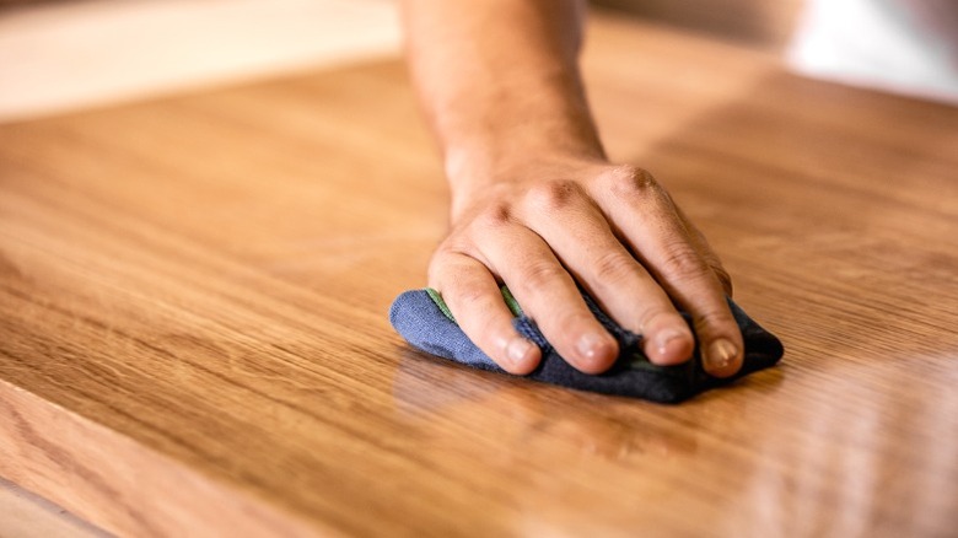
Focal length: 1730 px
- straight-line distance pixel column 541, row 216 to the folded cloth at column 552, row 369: 6.9 cm
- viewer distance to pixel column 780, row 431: 61.4 cm
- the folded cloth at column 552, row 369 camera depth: 63.5 cm
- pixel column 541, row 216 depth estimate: 67.3 cm
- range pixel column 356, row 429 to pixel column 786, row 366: 16.8 cm
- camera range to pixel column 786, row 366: 66.2 cm
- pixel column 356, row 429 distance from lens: 62.2 cm
